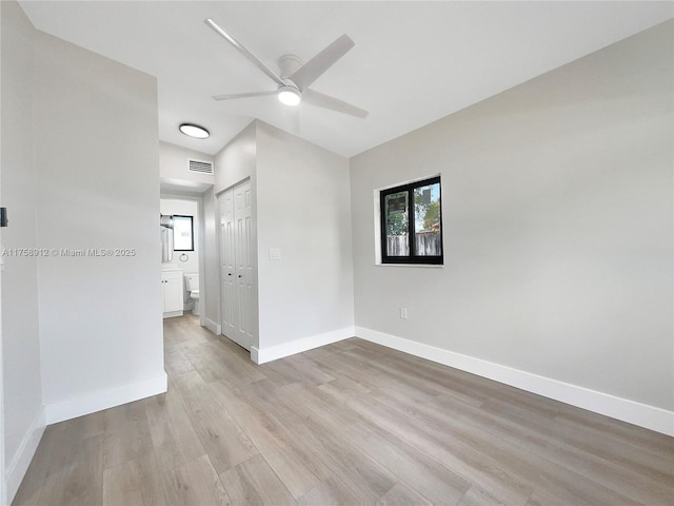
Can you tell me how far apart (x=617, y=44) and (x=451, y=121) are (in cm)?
112

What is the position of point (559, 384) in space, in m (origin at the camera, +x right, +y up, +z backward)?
(1.66, -0.98, -2.01)

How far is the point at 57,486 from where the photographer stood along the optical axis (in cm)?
134

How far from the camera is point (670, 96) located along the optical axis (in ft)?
5.22

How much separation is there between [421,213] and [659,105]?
1.78 m

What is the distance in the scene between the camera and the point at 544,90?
2.03m

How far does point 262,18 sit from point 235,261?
251 centimetres

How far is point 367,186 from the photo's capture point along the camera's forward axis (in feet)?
11.5

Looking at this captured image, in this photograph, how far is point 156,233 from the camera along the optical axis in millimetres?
2307

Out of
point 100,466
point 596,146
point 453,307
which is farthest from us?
point 453,307

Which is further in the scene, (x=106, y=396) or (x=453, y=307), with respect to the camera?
(x=453, y=307)

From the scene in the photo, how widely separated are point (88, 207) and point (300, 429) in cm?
223

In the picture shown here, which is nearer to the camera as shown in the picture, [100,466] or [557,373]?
[100,466]

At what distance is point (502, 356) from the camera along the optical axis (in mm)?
2307

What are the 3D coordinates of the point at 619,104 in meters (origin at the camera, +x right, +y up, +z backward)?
(1.83, 0.96, -1.75)

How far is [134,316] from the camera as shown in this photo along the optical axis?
2.19 m

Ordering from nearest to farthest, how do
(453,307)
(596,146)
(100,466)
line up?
(100,466), (596,146), (453,307)

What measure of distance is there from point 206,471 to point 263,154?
2669 millimetres

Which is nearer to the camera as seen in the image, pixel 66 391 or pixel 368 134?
pixel 66 391

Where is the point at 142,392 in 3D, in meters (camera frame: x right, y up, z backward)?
(-1.57, -1.13, -2.18)

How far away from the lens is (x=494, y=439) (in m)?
1.63

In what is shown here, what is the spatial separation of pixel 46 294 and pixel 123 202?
81 cm

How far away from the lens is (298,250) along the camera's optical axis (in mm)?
3174
